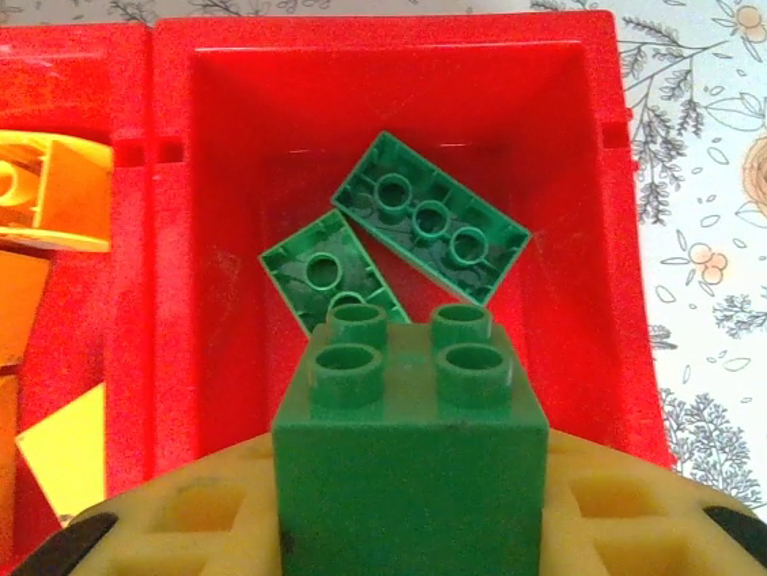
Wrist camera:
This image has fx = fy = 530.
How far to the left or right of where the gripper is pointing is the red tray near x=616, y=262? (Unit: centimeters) 5.2 cm to the right
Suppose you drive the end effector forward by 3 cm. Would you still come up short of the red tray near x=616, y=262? Yes
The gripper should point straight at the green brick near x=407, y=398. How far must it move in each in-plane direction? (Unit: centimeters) 0.1 cm to the left; 2.7 cm up
